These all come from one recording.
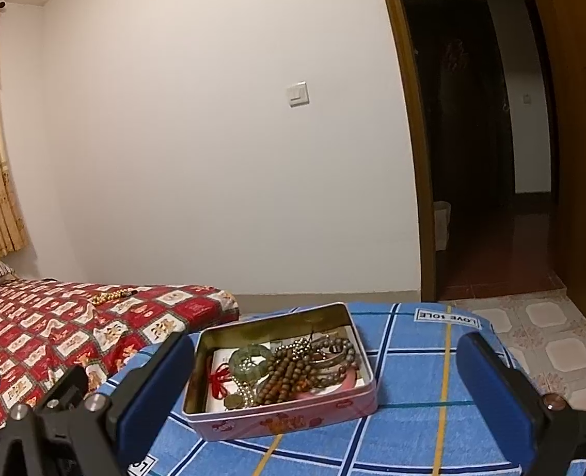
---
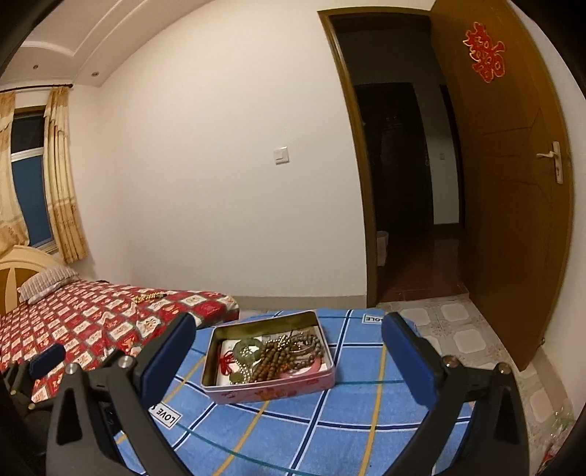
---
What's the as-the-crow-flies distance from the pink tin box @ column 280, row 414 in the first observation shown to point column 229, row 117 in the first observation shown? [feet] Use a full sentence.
Measured point to point, the pink tin box @ column 280, row 414 in the first observation shown and point column 229, row 117 in the first observation shown are 4.4 feet apart.

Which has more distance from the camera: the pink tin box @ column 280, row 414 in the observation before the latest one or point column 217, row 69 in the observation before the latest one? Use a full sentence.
Between point column 217, row 69 in the observation before the latest one and the pink tin box @ column 280, row 414 in the observation before the latest one, the object deeper in the scene is point column 217, row 69 in the observation before the latest one.

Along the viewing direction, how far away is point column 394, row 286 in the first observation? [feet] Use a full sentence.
Point column 394, row 286 in the first observation sits 4.7 feet from the camera.

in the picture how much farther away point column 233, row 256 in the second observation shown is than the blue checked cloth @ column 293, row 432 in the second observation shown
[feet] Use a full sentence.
Subtracting the depth of the blue checked cloth @ column 293, row 432 in the second observation shown from that of point column 233, row 256 in the second observation shown gives 4.4 feet.

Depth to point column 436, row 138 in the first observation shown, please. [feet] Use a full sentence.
Point column 436, row 138 in the first observation shown lies at roughly 8.1 feet from the camera.

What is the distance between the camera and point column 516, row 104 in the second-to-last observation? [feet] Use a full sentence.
Along the camera's viewing axis, point column 516, row 104 in the second-to-last observation is 7.0 feet out.

